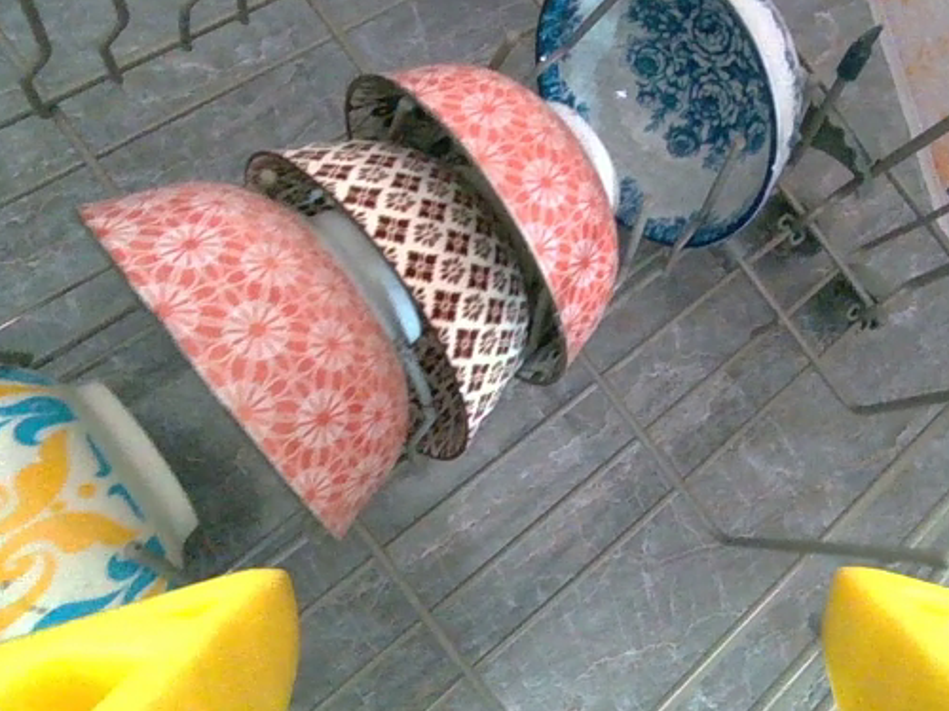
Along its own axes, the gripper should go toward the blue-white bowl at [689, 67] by 5.3 cm to the right and 3.5 cm up.
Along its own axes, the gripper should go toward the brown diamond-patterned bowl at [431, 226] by 3.6 cm to the left and 0.7 cm up.
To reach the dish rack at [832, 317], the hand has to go right.
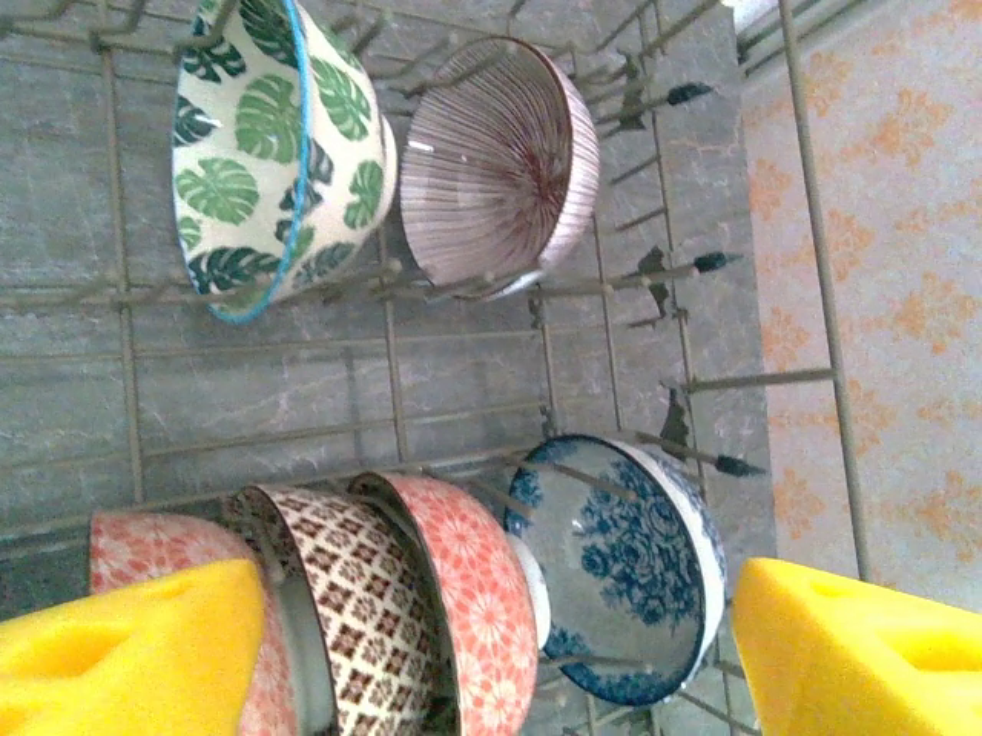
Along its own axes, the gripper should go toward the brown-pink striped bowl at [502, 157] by 0.2 cm to the right and 3.4 cm up.
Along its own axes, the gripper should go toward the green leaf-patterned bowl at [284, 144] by 9.3 cm to the left and 4.4 cm up.
